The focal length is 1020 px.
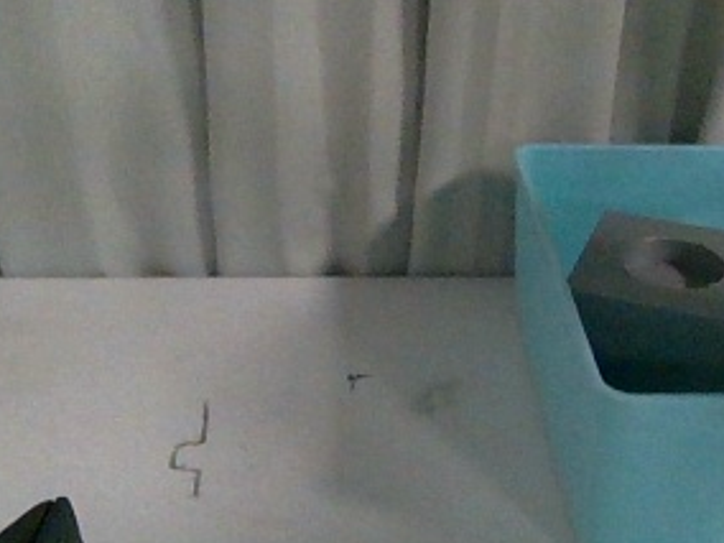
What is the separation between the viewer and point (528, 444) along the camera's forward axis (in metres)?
0.51

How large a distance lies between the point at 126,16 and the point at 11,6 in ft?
0.19

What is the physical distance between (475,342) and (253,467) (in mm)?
156

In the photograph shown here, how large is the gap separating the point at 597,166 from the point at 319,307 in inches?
7.11

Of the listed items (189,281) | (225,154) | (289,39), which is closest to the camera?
(289,39)

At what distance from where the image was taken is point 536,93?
1.863 feet

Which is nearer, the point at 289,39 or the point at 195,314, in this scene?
the point at 289,39

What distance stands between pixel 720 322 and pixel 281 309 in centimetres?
26.0

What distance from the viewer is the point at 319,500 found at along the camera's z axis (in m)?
0.47

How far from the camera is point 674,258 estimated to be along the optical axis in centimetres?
50.7

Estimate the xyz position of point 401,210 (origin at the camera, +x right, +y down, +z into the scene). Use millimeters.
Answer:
(24, -37, 617)

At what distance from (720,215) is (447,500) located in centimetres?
24.7

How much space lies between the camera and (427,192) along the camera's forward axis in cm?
60.6

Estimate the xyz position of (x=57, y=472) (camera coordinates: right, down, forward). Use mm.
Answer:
(-146, 96, 486)

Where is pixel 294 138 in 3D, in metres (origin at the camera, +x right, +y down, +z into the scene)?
(-0.038, -0.075, 0.581)

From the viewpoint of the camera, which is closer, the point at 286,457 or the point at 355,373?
the point at 286,457

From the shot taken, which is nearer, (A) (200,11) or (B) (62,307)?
(A) (200,11)

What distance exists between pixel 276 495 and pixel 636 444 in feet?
0.57

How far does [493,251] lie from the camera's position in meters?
0.63

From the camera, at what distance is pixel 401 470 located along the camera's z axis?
1.603 feet

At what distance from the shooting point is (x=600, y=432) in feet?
1.29

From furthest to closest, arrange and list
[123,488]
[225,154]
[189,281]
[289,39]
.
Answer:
[189,281]
[225,154]
[289,39]
[123,488]

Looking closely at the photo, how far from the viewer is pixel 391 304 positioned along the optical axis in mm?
613
